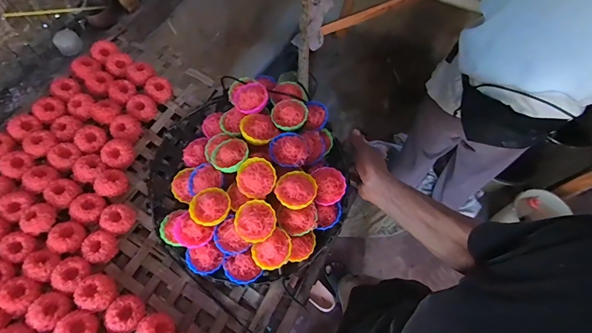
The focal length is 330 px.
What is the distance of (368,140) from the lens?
5.865ft

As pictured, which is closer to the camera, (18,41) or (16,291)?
(16,291)

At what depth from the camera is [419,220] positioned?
501 mm

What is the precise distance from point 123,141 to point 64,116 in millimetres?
139

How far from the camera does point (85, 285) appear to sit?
47.8cm

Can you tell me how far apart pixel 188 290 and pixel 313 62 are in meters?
1.678

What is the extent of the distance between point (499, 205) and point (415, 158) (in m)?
0.493

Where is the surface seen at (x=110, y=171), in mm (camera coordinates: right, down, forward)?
(-323, 8, 568)

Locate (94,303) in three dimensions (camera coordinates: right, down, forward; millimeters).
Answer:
(-291, 198, 474)

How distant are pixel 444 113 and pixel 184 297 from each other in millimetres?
911

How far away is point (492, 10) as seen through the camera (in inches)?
30.08

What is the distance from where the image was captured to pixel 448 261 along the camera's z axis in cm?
49.2

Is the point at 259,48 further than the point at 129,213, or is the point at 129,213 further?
the point at 259,48

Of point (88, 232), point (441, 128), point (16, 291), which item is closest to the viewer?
point (16, 291)

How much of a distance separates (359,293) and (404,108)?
150.9cm

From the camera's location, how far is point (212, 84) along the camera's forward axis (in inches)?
26.60

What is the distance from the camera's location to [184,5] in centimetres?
108.3

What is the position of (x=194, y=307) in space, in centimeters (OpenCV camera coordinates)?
(-15.9, 22.0, 51.2)

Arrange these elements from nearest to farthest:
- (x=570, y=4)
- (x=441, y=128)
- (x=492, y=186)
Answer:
1. (x=570, y=4)
2. (x=441, y=128)
3. (x=492, y=186)

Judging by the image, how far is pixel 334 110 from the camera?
2014 millimetres

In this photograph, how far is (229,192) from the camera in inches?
20.82

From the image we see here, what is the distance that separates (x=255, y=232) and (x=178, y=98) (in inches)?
13.79

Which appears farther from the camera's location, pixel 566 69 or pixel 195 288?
pixel 566 69
